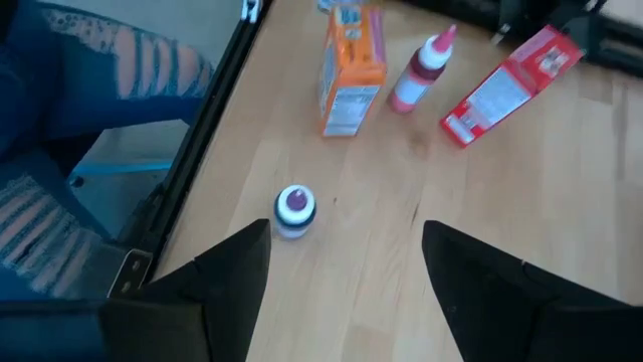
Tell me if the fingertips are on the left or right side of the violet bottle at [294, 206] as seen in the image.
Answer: right
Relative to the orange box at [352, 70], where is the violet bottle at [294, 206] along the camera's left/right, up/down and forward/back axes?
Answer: left 1.7 in, down 4.1 in, back 0.6 in
